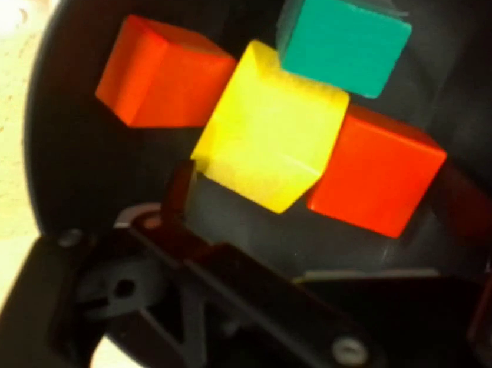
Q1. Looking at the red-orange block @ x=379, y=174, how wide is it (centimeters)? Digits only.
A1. 3.8

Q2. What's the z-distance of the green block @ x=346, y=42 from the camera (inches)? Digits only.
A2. 5.0

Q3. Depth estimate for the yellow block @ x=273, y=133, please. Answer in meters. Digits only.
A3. 0.146

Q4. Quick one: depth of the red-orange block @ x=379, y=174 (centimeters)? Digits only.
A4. 15.4

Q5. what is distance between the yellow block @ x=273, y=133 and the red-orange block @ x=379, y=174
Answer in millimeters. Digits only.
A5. 42

